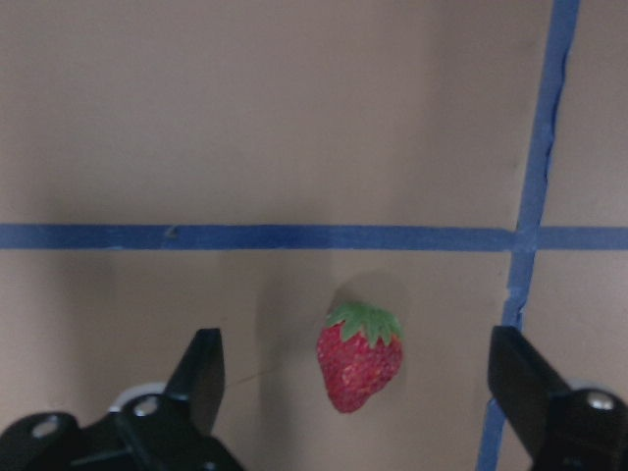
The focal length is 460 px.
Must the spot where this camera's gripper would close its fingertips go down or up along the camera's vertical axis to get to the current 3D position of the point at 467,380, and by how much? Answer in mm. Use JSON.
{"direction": "down", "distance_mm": 26}

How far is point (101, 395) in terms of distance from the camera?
0.191 meters

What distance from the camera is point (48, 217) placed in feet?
0.554

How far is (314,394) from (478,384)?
0.073 meters

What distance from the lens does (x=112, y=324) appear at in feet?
0.599

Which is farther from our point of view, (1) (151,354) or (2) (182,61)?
(1) (151,354)

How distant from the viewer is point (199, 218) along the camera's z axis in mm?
173

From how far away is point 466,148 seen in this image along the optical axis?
0.173 meters

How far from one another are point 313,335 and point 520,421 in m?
0.088

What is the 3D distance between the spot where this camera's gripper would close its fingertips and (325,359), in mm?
17

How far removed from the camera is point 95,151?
16.3 centimetres

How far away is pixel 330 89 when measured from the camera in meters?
0.163

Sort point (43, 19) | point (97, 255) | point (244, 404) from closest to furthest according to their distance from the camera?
1. point (43, 19)
2. point (97, 255)
3. point (244, 404)

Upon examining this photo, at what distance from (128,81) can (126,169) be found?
0.030 metres

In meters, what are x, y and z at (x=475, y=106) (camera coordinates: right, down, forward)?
(0.056, -0.047, 0.169)

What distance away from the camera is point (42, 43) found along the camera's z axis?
0.501 feet

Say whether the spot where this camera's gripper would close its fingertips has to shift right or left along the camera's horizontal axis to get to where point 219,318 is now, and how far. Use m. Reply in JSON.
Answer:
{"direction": "left", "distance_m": 0.053}

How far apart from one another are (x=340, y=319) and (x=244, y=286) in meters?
0.041

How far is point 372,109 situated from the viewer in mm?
166

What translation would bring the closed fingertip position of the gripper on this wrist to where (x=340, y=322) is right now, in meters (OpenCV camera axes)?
(-0.005, -0.006, 0.011)

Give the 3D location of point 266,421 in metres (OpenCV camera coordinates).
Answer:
(-0.024, 0.082, 0.201)

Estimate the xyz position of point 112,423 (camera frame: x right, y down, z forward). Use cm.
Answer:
(-4.5, 4.1, 9.8)

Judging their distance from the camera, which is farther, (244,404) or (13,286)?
(244,404)

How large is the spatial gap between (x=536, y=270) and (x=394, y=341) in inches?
2.75

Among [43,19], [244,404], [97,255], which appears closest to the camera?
[43,19]

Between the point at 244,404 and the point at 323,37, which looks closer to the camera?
the point at 323,37

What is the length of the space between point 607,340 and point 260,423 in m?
0.158
